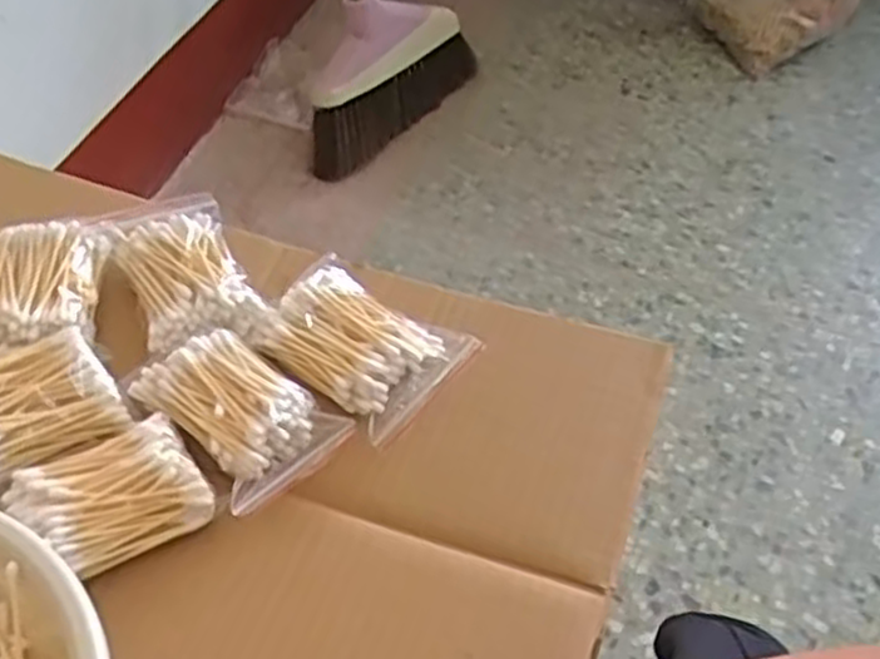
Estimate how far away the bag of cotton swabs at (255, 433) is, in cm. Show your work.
Edges: (184, 342), (303, 478)
Actual size ≈ 8.8 cm
Size in the image = √((303 − 184)² + (478 − 342)²) = 181 px
Focal length ≈ 910 px
Depth = focal length × actual size ÷ size in the image = 910 × 8.8 ÷ 181 = 44.2 cm
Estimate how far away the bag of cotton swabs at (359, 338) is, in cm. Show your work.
Edges: (294, 281), (430, 397)
Actual size ≈ 9.3 cm
Size in the image = √((430 − 294)² + (397 − 281)²) = 179 px
Depth = focal length × actual size ÷ size in the image = 910 × 9.3 ÷ 179 = 47.3 cm
